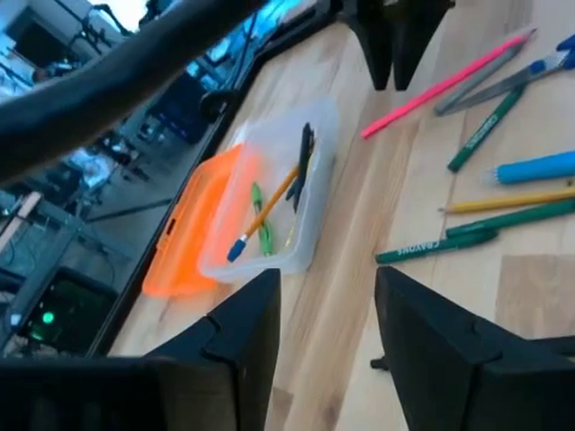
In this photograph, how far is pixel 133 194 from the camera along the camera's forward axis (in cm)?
386.8

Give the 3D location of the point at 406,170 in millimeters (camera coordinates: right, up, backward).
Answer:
(104, 39, -337)

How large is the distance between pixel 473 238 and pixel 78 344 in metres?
2.841

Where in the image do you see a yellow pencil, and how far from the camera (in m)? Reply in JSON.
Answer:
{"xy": [562, 193], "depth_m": 0.227}

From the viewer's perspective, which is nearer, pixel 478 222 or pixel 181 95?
pixel 478 222

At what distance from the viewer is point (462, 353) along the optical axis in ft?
0.200

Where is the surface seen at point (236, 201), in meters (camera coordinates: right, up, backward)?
(-0.061, 0.017, -0.470)

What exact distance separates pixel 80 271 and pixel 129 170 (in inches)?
49.00

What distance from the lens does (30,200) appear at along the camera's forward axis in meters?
2.662

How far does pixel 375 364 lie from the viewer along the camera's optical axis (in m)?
0.252

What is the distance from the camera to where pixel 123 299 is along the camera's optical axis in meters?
0.564

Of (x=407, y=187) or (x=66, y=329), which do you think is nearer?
(x=407, y=187)

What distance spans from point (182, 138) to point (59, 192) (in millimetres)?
1238

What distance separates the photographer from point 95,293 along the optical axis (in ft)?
8.698

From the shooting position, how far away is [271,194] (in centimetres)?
46.3

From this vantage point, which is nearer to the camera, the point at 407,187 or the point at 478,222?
the point at 478,222

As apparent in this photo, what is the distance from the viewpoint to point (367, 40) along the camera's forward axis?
0.367 m

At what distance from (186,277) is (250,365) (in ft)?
1.473
